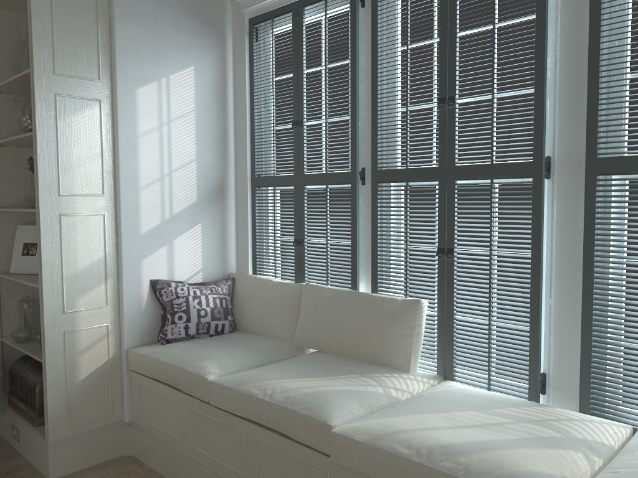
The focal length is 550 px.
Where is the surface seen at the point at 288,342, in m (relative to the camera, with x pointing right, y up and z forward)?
(-0.17, -0.57, 3.06)

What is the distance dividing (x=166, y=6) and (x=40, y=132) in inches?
40.9

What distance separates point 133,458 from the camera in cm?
308

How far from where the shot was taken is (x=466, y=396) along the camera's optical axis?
2.20m

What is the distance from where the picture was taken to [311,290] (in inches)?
118

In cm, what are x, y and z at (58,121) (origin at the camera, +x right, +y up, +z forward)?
(-132, 60, 280)

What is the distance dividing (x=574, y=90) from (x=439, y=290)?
3.28 ft

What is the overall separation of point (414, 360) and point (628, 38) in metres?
1.54

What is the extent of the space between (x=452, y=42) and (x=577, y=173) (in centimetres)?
79

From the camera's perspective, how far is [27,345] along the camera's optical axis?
10.8 feet

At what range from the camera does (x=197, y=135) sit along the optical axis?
3.35 meters

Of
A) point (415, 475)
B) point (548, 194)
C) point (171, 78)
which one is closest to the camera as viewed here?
point (415, 475)

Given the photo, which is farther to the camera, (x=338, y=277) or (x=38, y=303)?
(x=38, y=303)

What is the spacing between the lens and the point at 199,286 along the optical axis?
328cm

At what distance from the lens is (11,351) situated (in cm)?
355

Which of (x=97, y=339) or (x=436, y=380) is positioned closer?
(x=436, y=380)

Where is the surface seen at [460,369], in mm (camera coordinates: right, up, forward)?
(633, -583, 2467)

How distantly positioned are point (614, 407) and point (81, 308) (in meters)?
2.52

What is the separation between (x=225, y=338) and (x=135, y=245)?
2.39 ft

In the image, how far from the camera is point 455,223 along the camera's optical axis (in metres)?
2.45

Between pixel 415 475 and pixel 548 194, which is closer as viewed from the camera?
pixel 415 475

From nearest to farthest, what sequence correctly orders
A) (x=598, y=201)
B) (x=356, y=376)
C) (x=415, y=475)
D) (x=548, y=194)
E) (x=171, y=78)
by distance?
(x=415, y=475)
(x=598, y=201)
(x=548, y=194)
(x=356, y=376)
(x=171, y=78)

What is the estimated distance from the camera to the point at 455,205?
8.04 feet
